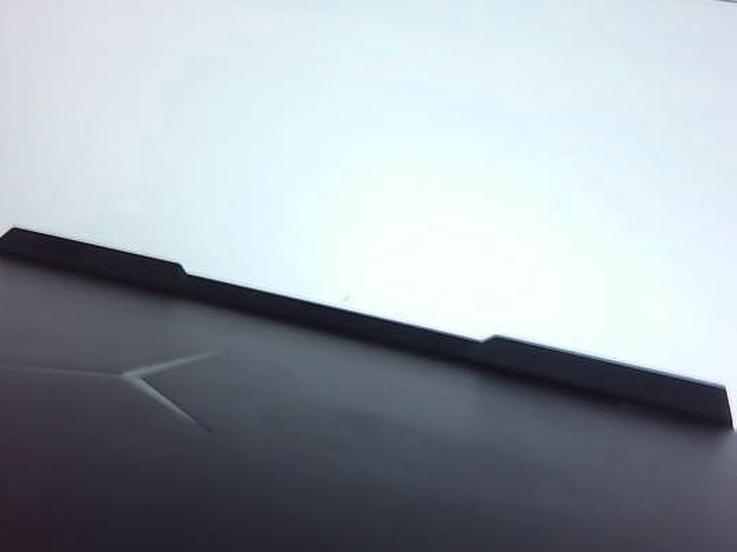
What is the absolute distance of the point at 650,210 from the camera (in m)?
0.333

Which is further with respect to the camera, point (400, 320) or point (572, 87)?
point (572, 87)

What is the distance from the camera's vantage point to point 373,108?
0.390 meters

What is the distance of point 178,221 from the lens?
0.359 m

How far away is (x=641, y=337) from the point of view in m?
0.297

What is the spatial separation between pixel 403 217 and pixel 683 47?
213 millimetres

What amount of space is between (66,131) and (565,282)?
0.320m

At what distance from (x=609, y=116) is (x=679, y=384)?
6.49 inches

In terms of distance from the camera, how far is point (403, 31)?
42.4 centimetres

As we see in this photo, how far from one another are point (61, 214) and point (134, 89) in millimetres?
104

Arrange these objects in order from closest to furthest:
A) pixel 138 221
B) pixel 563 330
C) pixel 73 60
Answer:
pixel 563 330, pixel 138 221, pixel 73 60

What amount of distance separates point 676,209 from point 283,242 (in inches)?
8.27

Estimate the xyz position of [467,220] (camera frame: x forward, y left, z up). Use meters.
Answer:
(0.340, -0.054, 0.030)

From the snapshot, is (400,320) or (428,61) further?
(428,61)

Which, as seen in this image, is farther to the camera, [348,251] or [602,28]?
[602,28]

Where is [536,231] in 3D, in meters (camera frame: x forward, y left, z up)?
(0.332, -0.089, 0.024)

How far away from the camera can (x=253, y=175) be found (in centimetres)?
37.1

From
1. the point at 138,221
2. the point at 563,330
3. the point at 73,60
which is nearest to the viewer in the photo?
the point at 563,330

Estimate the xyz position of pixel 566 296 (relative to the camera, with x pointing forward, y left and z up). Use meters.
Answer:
(0.312, -0.098, -0.010)

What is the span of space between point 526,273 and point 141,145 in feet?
0.810

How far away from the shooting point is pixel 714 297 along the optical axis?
30.5cm

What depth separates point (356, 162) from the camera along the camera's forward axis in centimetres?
36.9

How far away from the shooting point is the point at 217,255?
1.128 feet
